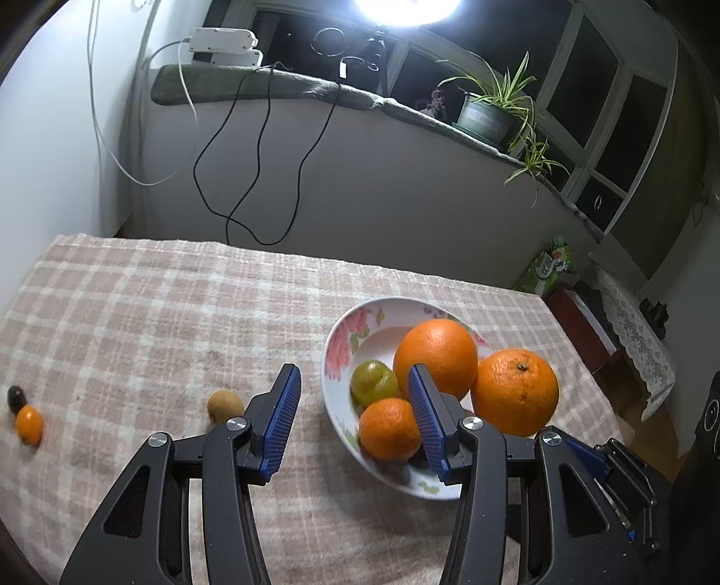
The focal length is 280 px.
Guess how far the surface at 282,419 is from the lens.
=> 8.8 centimetres
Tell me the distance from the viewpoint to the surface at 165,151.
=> 37.2 centimetres
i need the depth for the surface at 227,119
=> 35.7 centimetres
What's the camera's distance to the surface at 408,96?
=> 99.0 centimetres
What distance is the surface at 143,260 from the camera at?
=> 22.0 centimetres
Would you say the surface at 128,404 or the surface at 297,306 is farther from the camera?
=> The surface at 297,306
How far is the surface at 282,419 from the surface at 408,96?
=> 134.6 centimetres
